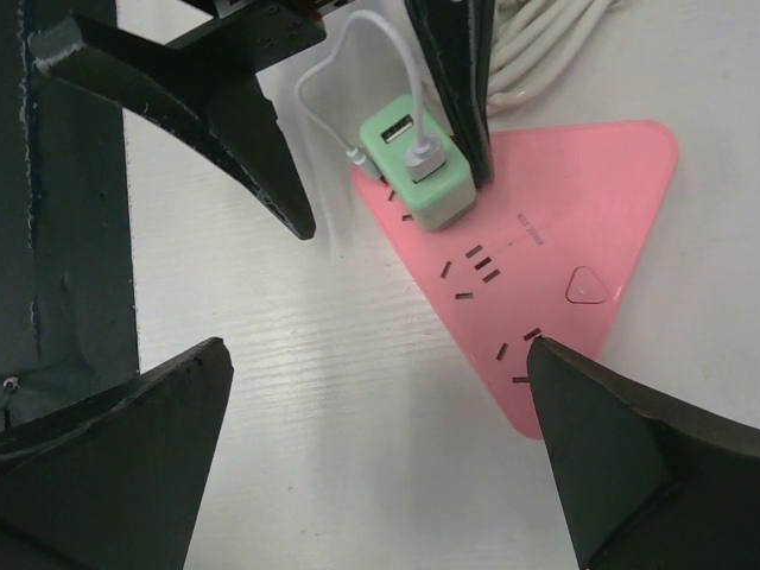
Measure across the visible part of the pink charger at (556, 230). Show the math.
Physical span: about 10.8 cm
Edge pixels: (436, 311), (676, 151)
Span in pixels = sqrt((676 - 436)^2 + (311 - 151)^2) = 288 px
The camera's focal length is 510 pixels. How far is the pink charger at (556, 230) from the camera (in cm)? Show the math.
Depth = focal length * physical span / span in pixels = 510 * 10.8 / 288 = 19.1 cm
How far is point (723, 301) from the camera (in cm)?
22.8
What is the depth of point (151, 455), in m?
0.100
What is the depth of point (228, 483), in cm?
25.6
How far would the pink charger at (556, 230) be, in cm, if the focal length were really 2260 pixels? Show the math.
Depth = focal length * physical span / span in pixels = 2260 * 10.8 / 288 = 84.8 cm
